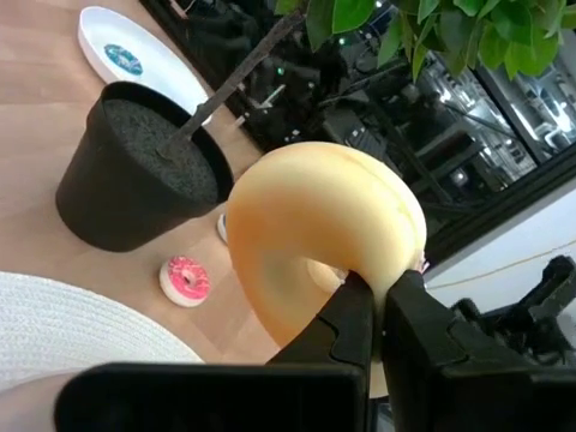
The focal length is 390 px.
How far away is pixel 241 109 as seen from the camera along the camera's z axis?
0.758 metres

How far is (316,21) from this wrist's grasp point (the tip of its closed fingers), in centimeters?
16.6

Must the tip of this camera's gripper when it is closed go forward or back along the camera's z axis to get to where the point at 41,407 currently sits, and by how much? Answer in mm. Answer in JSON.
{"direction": "forward", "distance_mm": 126}

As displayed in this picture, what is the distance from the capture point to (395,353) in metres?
0.068

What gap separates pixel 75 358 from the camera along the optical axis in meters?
0.265

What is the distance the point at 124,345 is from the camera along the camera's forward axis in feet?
0.976

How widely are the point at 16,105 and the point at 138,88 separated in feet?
0.375

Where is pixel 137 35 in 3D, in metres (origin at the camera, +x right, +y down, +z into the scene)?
(-0.216, -0.261, 0.584)

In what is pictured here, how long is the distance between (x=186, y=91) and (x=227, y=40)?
3.91 inches

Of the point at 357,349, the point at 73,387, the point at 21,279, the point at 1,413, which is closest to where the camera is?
the point at 73,387

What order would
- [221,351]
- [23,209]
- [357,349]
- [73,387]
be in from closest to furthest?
[73,387] → [357,349] → [23,209] → [221,351]

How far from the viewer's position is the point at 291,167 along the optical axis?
11.0cm

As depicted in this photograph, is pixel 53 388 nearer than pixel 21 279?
Yes

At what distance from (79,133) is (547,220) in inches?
117.25

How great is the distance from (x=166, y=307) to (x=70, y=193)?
12.1 cm

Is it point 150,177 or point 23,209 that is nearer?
point 150,177

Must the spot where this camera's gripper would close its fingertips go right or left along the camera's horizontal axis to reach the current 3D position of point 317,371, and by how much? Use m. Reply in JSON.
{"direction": "left", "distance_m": 0.018}

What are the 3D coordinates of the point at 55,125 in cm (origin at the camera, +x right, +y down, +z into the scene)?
(-21.4, -8.4, 38.1)

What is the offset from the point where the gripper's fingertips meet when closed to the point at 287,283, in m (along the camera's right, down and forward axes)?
(-0.021, 0.001, 0.015)

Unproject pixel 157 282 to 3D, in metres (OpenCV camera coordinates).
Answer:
(-0.116, 0.060, 0.362)

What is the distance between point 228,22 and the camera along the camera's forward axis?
564 millimetres

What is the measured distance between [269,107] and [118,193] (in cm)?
49.5

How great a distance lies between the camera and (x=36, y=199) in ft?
1.046

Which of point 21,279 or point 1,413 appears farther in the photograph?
point 21,279

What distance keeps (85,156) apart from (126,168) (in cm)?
4.0

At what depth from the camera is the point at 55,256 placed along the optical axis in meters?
0.303

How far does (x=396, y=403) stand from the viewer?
7.0 centimetres
